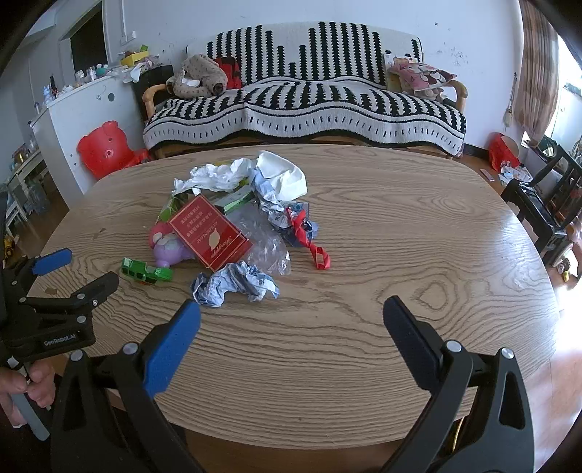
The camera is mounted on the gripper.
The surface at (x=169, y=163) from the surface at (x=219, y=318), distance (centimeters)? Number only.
46.0

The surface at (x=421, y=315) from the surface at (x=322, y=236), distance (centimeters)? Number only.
15.8

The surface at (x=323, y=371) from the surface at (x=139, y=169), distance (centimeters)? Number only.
64.8

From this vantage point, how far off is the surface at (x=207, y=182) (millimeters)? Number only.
291

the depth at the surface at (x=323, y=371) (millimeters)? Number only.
176

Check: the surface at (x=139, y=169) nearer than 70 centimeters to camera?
yes

